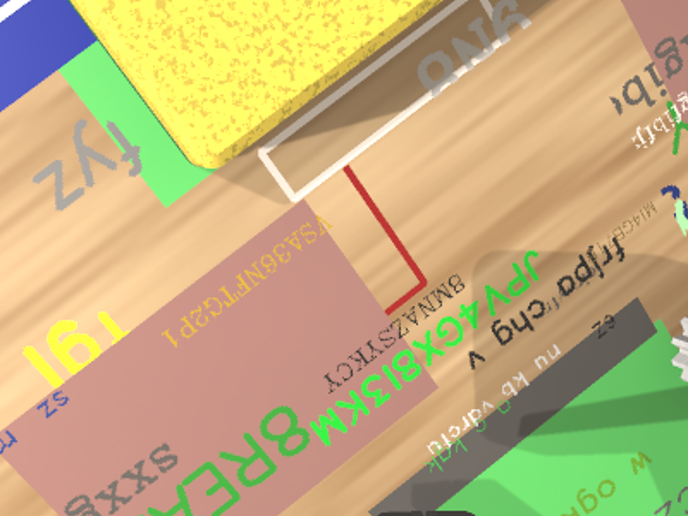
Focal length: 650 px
camera depth of pixel x=544, y=233: 14.6 centimetres
pixel x=310, y=382 camera range: 13.5 centimetres
estimated depth of pixel x=317, y=384: 13.5 centimetres
depth of pixel x=573, y=157: 14.5 centimetres
pixel x=303, y=382 distance from lens: 13.4 centimetres
depth reading for pixel x=442, y=31: 13.2 centimetres
pixel x=544, y=233 ↔ pixel x=317, y=384 distance: 5.9 centimetres
